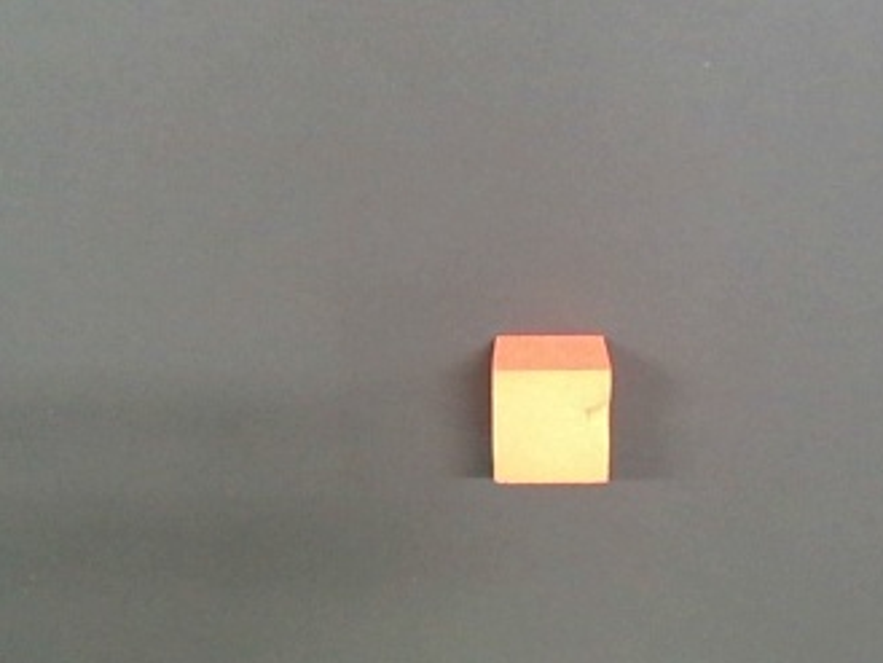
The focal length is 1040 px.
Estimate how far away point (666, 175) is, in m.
0.556
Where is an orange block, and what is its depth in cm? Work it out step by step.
Pixel: (548, 379)
Endpoints: (551, 336), (551, 481)
Apparent size = 481 - 336 = 145 px
Physical size ≈ 7.9 cm
Depth = focal length × physical size / apparent size = 1040 × 7.9 / 145 = 56.7 cm
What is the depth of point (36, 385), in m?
0.593
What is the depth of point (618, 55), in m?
0.538
